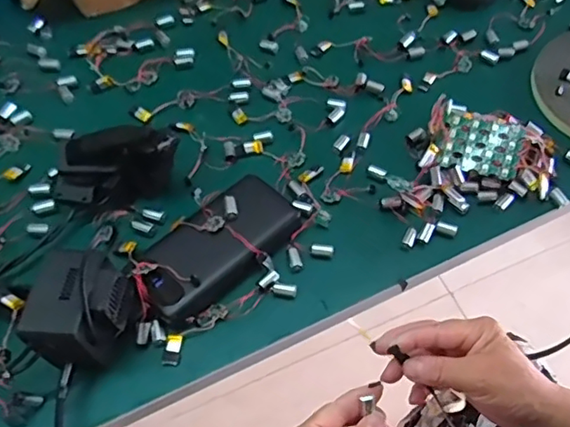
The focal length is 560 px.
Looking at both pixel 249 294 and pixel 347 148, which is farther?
pixel 347 148

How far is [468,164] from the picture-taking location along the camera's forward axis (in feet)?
1.781

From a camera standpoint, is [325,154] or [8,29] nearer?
[325,154]

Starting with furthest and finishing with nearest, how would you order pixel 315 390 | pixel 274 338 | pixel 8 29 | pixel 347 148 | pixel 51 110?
pixel 315 390 > pixel 8 29 > pixel 51 110 > pixel 347 148 > pixel 274 338

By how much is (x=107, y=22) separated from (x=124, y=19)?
20mm

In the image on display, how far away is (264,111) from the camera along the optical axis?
0.635 m

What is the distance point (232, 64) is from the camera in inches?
26.61

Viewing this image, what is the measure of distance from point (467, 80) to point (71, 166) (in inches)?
16.67

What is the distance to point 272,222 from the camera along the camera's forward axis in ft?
1.744

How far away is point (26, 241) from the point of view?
0.564 metres

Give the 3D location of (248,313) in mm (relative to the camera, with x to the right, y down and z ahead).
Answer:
(-30, 88, 495)

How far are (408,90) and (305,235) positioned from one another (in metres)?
0.222

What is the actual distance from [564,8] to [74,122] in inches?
23.24

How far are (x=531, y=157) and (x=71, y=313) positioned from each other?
433 mm

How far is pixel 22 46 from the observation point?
2.339ft

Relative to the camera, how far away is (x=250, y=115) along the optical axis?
636 millimetres

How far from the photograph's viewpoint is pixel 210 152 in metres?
0.599

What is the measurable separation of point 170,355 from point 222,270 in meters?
0.084

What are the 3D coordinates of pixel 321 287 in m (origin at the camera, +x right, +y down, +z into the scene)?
(0.034, 0.069, 0.510)

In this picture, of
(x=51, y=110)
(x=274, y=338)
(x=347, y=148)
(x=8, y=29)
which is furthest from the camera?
(x=8, y=29)

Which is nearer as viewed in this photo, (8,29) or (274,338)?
(274,338)

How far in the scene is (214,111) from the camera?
642mm

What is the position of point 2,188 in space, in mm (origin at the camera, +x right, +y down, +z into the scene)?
(-269, -20, 599)
